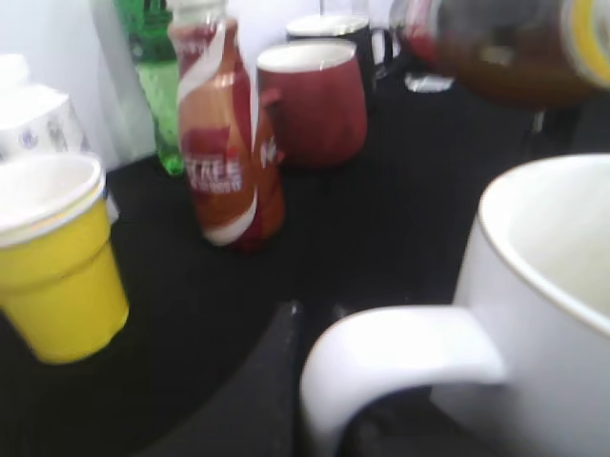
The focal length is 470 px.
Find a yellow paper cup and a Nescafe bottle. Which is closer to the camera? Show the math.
Yellow paper cup: at (62, 295), depth: about 20.7 cm
Nescafe bottle: at (232, 166), depth: about 25.8 cm
Depths: 20.7 < 25.8
Answer: yellow paper cup
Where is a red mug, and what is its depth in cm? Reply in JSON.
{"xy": [310, 81], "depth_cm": 33.5}
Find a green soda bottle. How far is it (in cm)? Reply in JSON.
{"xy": [145, 19], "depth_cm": 32.6}
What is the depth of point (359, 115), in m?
0.366
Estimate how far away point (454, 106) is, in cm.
45.0
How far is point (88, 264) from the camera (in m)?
0.209
